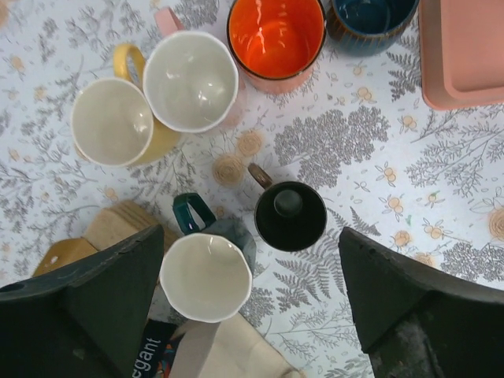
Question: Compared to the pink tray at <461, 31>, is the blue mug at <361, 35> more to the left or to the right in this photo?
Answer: left

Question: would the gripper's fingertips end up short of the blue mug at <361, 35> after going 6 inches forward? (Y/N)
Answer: Y

